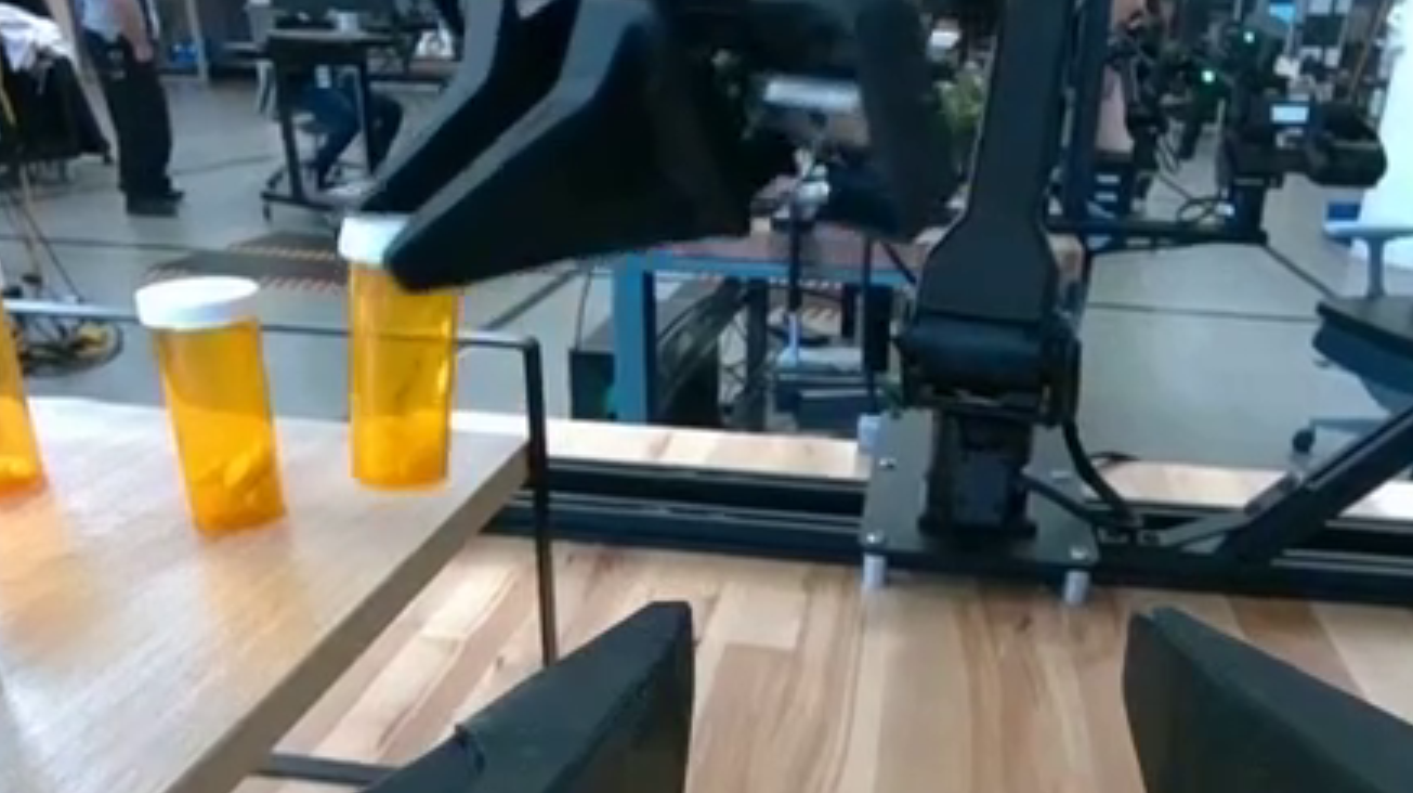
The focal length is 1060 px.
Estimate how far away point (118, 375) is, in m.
3.065
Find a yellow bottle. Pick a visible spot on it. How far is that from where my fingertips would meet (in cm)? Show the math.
Where the fingertips would meet: at (932, 657), depth ≈ 11.0 cm
Yellow bottle: at (196, 313), depth ≈ 25.7 cm
Ahead = object depth − fingertip depth = 25.7 − 11.0 = 14.7 cm
Right of the fingertips ≈ -16.7 cm
Down from the fingertips ≈ -5.8 cm
Straight-line distance = √(ahead² + right² + down²) = √(14.7² + (-16.7)² + (-5.8)²) = 23.0 cm
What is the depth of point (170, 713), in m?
0.200
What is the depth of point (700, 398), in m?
2.193
